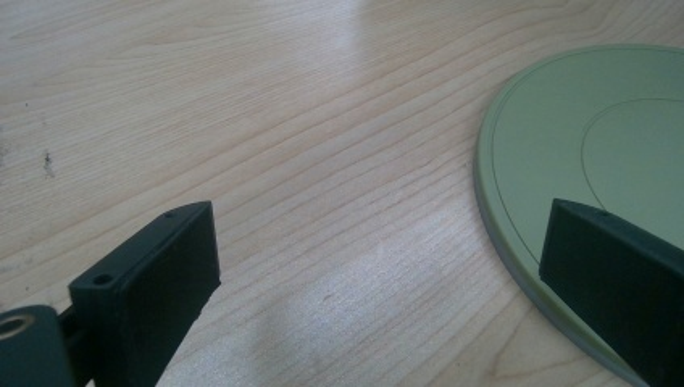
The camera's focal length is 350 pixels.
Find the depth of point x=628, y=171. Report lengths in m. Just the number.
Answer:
0.137
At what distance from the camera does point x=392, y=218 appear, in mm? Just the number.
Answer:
142
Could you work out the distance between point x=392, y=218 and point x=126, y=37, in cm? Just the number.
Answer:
19.7
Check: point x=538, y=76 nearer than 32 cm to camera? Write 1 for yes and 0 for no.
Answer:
1
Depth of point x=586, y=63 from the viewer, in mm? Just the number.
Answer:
170
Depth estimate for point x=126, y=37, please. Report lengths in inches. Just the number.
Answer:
8.3
